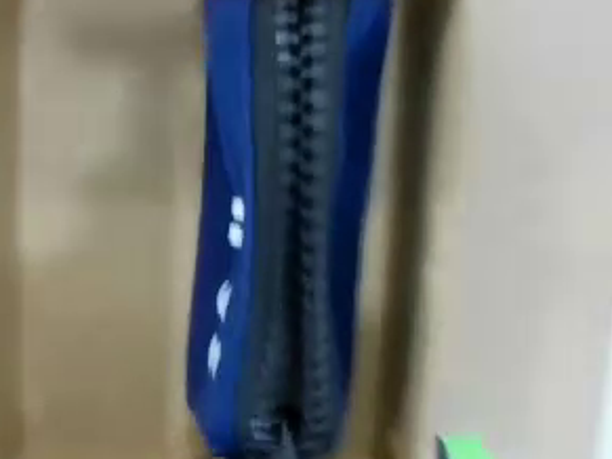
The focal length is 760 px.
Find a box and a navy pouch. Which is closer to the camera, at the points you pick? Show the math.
Box: at (89, 207), depth ≈ 35.3 cm
Navy pouch: at (287, 226), depth ≈ 26.3 cm
Compare the depths: 26.3 < 35.3
Answer: navy pouch
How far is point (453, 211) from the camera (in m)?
0.28
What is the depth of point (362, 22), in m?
0.26
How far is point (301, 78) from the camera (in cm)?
25.4
